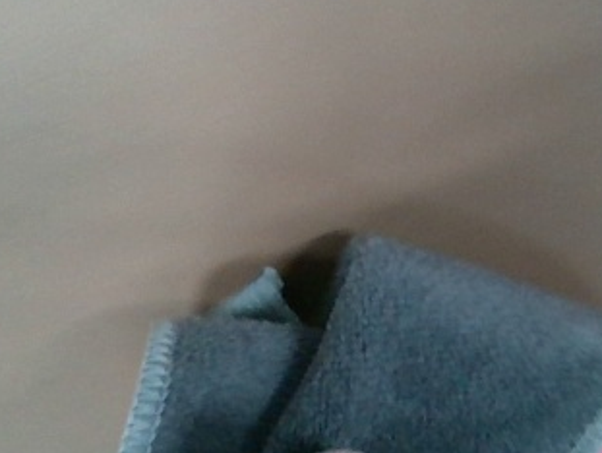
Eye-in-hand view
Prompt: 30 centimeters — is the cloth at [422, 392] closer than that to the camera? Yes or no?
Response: Yes.

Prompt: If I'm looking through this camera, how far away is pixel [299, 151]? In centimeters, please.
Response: 17.8 centimeters.

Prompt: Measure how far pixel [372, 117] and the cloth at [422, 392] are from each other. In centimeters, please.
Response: 6.4 centimeters.

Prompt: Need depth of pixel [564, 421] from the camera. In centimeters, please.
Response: 16.6 centimeters.

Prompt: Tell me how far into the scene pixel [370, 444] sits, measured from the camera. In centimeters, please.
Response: 16.2 centimeters.

